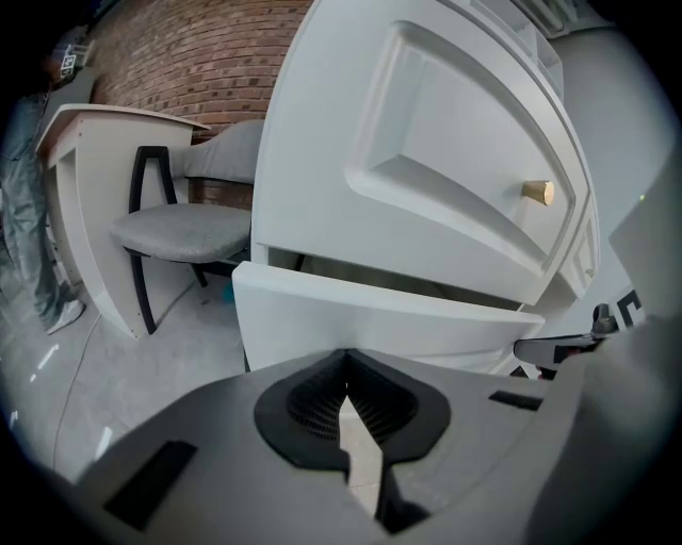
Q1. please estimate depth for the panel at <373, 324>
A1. 10.4 cm from the camera.

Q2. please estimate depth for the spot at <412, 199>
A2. 9.2 cm from the camera.

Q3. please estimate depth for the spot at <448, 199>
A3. 9.2 cm from the camera.

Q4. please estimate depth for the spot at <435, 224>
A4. 9.7 cm from the camera.

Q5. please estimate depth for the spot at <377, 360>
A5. 9.1 cm from the camera.

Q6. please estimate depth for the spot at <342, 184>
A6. 8.4 cm from the camera.

